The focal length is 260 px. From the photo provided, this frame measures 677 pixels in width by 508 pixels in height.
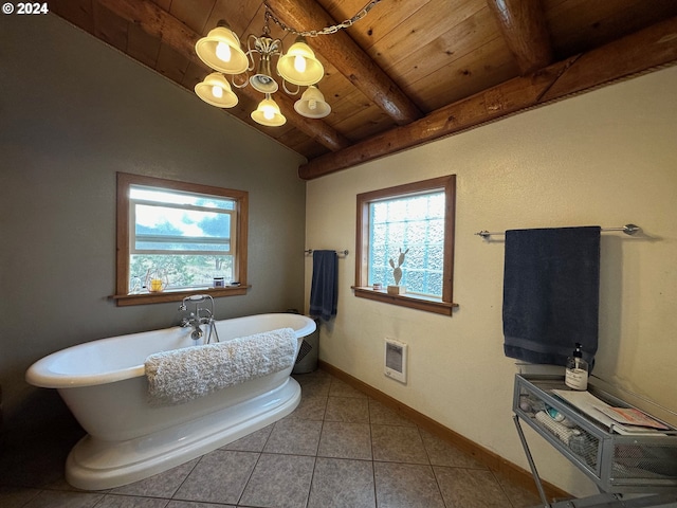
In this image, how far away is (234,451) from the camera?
1742 mm

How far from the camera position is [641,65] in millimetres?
1157

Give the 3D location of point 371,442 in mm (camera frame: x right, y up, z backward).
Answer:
(236, -1337, -1847)

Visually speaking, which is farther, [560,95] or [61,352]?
[61,352]

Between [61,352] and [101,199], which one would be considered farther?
[101,199]

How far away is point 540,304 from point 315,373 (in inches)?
88.6

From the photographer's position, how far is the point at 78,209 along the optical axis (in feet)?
6.45

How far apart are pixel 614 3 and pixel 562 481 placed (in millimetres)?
2334

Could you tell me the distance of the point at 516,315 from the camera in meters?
1.48

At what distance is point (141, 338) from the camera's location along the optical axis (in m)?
2.08

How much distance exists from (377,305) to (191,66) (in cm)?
256

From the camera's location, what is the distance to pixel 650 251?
117cm

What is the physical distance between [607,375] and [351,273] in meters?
1.83

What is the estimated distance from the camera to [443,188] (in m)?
1.94

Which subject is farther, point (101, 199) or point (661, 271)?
point (101, 199)

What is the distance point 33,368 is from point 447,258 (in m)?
2.52

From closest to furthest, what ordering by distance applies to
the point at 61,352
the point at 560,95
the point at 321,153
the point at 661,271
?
the point at 661,271
the point at 560,95
the point at 61,352
the point at 321,153

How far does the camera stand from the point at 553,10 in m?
1.24

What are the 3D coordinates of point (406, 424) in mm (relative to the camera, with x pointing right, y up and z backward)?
(537, -1345, -2053)

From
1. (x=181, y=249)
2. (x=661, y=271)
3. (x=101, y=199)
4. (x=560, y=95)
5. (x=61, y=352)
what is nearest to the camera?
(x=661, y=271)

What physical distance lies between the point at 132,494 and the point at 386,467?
1.44 meters

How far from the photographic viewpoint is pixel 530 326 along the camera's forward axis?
1.43 metres

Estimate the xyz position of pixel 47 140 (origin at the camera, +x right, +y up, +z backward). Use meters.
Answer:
(-2.08, 0.81, -1.86)
